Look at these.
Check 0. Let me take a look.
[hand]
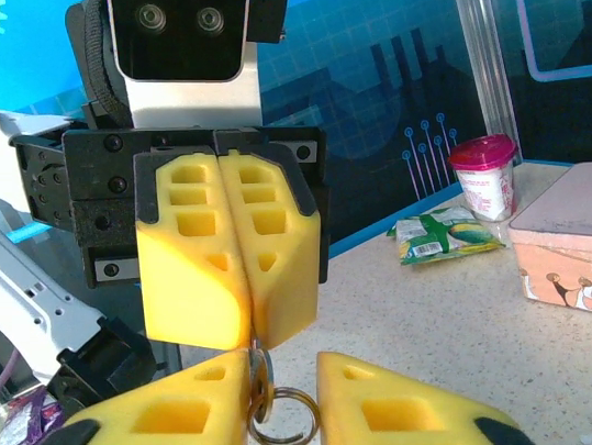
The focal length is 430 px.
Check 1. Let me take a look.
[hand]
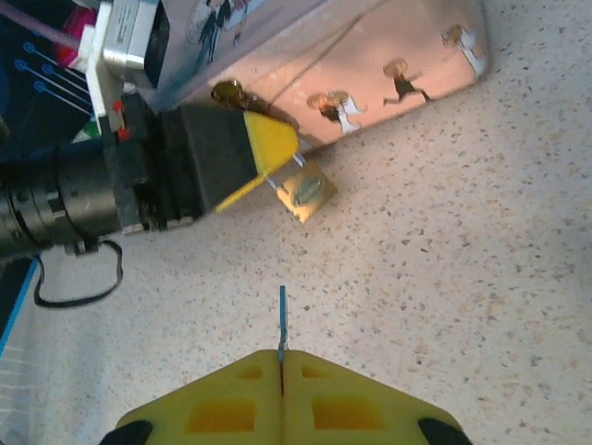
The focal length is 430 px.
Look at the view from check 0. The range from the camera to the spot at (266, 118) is 73 cm.
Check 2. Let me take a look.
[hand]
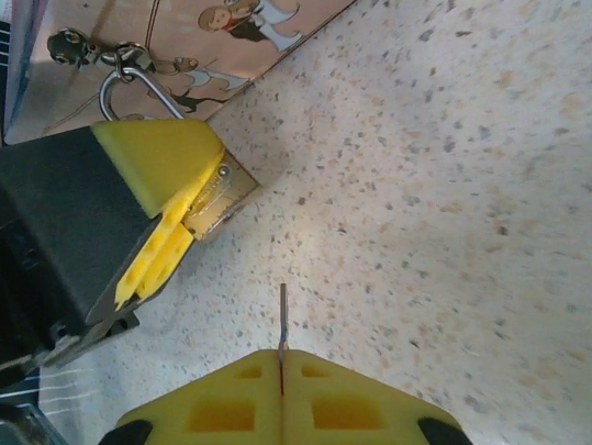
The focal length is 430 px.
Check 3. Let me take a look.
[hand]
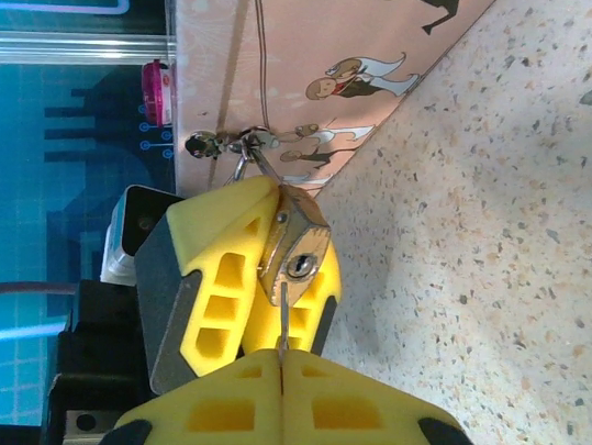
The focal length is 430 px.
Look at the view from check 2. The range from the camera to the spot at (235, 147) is 20 cm.
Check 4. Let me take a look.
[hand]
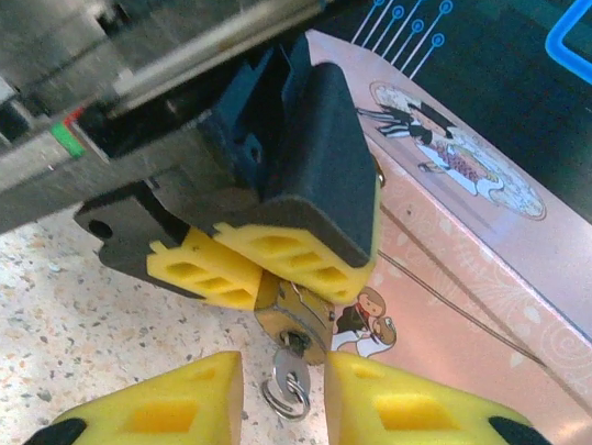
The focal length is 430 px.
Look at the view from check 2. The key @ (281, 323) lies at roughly 16 cm from the camera.
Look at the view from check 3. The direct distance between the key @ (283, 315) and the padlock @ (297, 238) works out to 3 cm.
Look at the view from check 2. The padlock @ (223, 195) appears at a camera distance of 15 cm.
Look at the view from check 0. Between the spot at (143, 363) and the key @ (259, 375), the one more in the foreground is the key @ (259, 375).
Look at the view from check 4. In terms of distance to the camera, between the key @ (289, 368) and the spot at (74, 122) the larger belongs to the key @ (289, 368).
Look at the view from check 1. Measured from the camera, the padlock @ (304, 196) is 25 cm away.
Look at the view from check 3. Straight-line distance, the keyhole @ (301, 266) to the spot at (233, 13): 7 cm.
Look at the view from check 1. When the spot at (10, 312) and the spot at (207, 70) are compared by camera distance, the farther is the spot at (10, 312).
